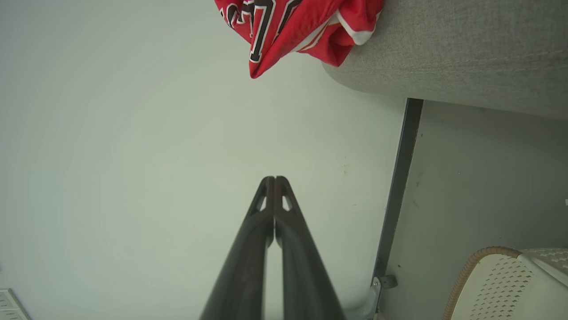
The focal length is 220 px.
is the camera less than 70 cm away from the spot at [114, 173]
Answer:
yes
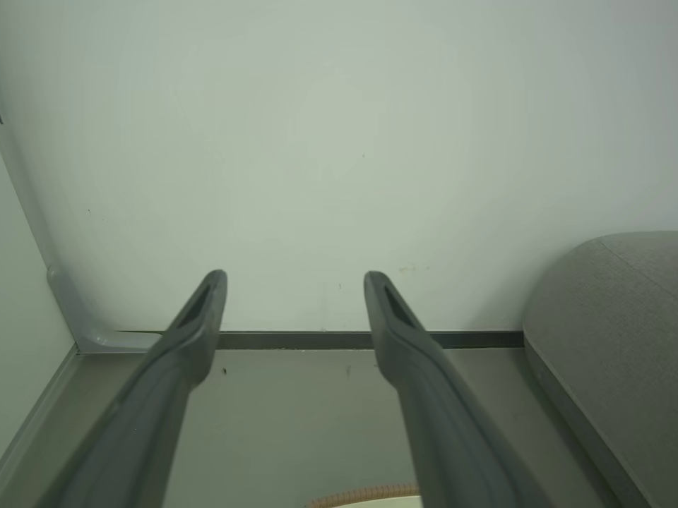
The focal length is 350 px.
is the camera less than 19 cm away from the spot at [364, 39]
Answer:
no
